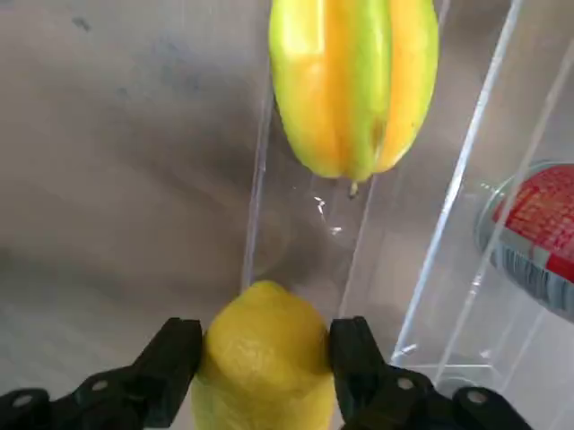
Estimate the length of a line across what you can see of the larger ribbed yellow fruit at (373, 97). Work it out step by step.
Real span ≈ 6.8 cm
Edge pixels: (275, 97), (431, 97)
Span in the image = 431 - 275 = 156 px
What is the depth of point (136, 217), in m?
0.201
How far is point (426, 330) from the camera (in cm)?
27.0
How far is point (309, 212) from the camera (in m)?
0.216
